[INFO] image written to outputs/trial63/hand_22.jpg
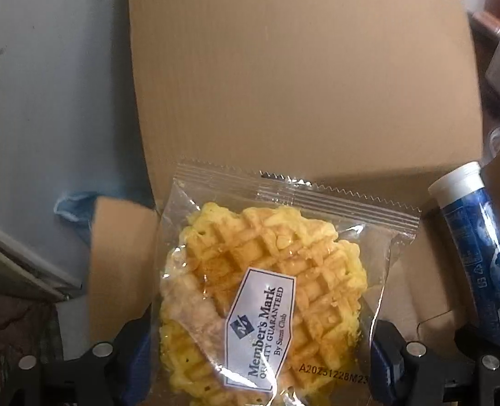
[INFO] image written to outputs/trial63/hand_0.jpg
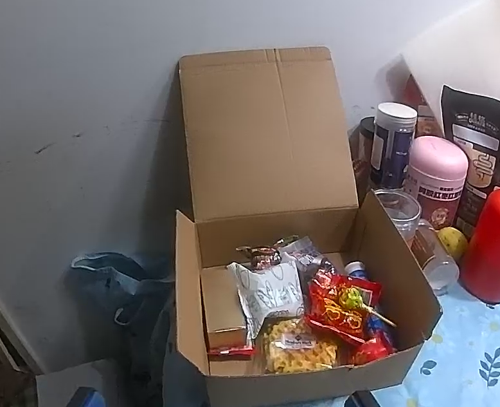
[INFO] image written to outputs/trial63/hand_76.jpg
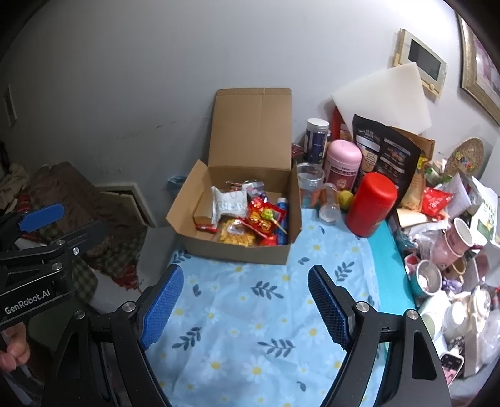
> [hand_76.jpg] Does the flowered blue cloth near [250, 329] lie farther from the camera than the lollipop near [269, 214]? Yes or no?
no
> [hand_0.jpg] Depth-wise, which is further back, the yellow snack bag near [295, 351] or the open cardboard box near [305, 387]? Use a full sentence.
In terms of distance to the camera, between the yellow snack bag near [295, 351] and the open cardboard box near [305, 387] the larger belongs to the yellow snack bag.
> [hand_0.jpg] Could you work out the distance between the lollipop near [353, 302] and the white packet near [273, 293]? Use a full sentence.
Measured in 3D, the distance from the lollipop near [353, 302] to the white packet near [273, 293] is 0.095m.
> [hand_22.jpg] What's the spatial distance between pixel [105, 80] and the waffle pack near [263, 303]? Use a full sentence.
The 3D distance between pixel [105, 80] and the waffle pack near [263, 303] comes to 0.263m.
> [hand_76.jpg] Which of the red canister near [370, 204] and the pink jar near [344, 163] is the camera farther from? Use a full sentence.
Looking at the red canister near [370, 204] and the pink jar near [344, 163], the one further back is the pink jar.
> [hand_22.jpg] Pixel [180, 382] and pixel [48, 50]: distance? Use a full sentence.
distance from pixel [180, 382] to pixel [48, 50] is roughly 0.290m
